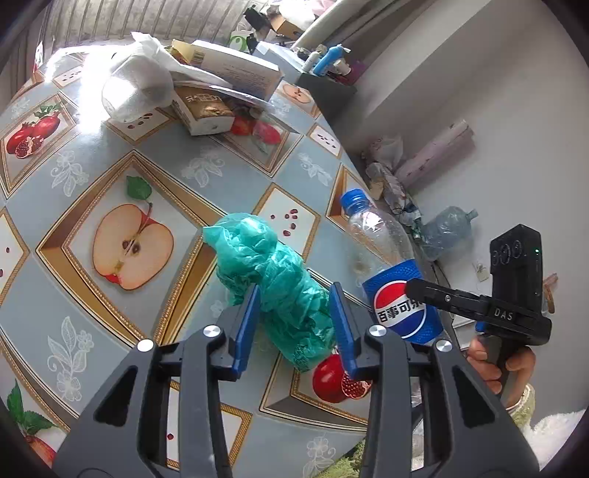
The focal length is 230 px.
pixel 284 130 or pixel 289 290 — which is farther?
pixel 284 130

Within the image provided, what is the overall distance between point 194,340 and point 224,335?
0.011 metres

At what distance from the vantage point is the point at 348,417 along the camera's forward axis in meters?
0.148

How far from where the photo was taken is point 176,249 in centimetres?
15.2

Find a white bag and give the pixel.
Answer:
(136,85)

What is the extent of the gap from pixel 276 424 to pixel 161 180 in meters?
0.218

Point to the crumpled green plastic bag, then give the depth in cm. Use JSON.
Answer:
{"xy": [272, 279], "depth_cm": 12.3}

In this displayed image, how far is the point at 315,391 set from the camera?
15.1cm

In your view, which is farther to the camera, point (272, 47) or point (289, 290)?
point (272, 47)

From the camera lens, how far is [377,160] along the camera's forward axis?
57.80 inches

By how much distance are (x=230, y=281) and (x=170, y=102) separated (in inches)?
8.76

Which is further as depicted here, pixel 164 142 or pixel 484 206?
pixel 484 206

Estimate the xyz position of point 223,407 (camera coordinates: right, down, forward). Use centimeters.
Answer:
(-4.9, 11.7, 11.3)

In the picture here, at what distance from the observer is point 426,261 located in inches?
53.96

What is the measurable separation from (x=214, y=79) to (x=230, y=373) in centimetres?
26.7

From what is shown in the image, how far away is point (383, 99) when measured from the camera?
1.116 m

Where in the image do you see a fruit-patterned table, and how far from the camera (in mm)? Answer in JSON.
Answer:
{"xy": [177, 173], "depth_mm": 181}

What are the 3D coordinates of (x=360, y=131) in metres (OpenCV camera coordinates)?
(0.416, -0.668, 1.334)

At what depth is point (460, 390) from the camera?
46 millimetres

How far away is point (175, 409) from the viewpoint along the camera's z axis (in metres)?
0.096
